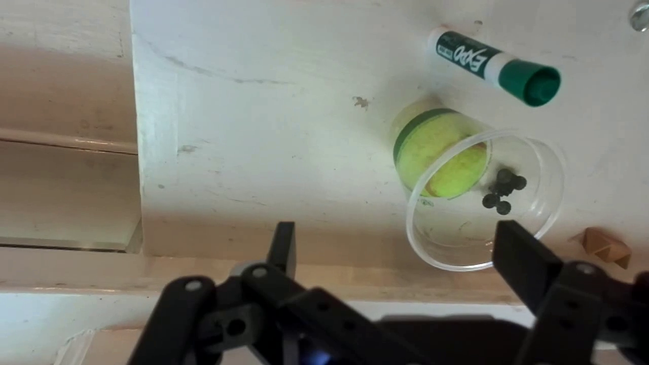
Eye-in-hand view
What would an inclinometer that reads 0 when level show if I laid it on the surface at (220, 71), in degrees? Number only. 0
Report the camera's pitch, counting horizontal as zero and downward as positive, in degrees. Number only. 57
